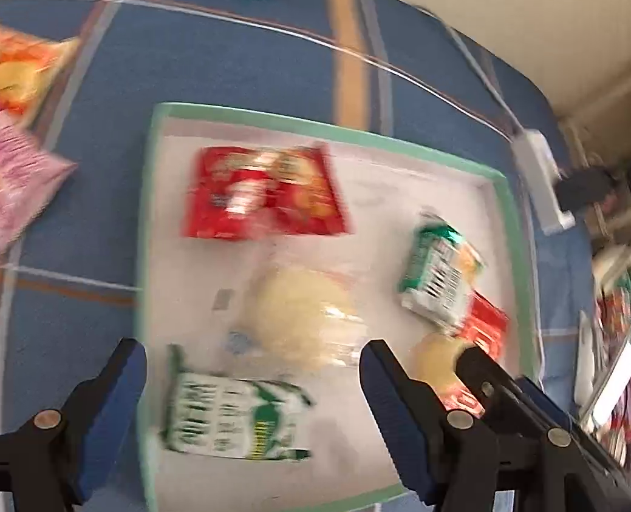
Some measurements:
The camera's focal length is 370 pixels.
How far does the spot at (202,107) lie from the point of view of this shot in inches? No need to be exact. about 8 inches
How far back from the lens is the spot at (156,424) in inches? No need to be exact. about 6 inches
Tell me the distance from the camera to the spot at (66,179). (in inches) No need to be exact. about 7 inches
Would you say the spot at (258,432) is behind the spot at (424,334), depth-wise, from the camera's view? nope
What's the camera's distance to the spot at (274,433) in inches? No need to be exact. about 7 inches
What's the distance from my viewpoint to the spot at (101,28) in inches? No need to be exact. about 8 inches
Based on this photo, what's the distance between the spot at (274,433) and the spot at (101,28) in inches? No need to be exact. about 12 inches
